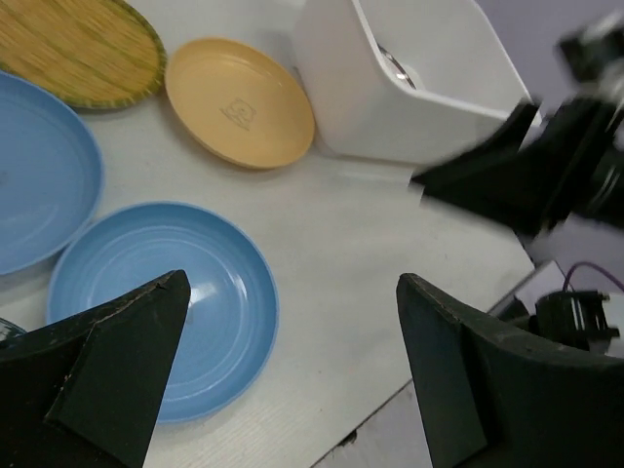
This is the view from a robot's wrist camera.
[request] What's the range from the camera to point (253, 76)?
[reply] 52.8 centimetres
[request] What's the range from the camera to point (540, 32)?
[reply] 66.6 centimetres
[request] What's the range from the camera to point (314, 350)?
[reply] 41.8 centimetres
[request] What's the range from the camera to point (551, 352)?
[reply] 7.1 centimetres
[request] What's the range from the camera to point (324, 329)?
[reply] 43.4 centimetres
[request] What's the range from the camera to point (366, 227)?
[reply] 53.5 centimetres
